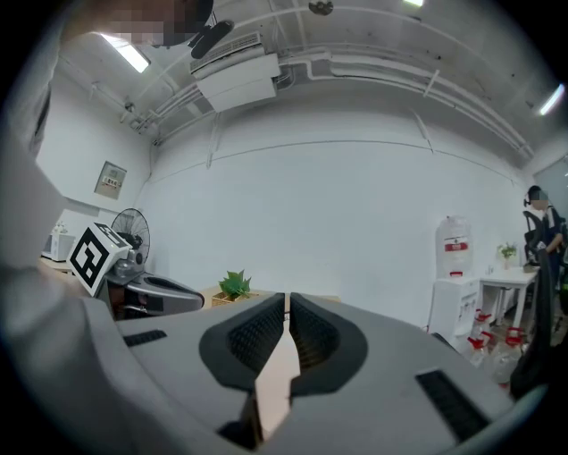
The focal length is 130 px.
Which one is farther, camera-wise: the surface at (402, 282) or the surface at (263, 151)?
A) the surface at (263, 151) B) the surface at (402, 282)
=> A
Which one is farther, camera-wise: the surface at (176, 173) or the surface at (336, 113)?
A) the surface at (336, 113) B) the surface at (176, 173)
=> B
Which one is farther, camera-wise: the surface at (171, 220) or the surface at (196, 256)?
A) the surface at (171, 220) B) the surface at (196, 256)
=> A
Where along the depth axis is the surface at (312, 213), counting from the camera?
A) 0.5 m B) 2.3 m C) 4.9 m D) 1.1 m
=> D
